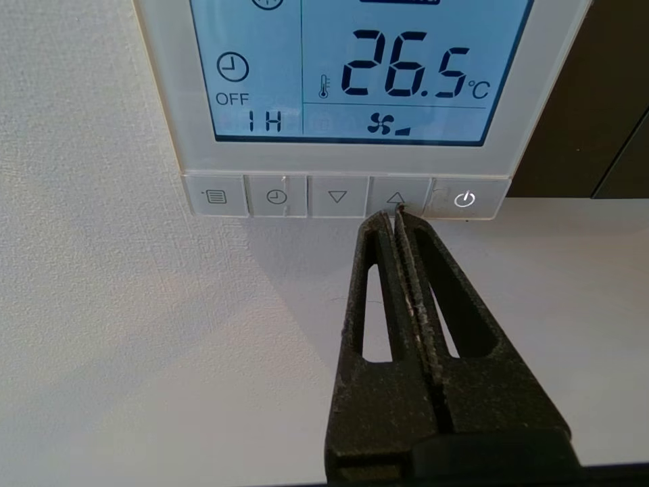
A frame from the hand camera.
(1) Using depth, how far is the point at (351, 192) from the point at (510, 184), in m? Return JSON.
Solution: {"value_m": 0.041}
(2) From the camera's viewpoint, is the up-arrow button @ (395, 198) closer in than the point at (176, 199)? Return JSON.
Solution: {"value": true}
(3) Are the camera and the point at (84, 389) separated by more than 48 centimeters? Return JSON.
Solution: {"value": false}
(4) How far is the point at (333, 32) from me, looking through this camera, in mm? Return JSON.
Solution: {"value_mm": 86}
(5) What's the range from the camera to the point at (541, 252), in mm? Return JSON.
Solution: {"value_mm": 160}
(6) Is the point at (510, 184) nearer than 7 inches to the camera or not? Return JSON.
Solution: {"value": true}
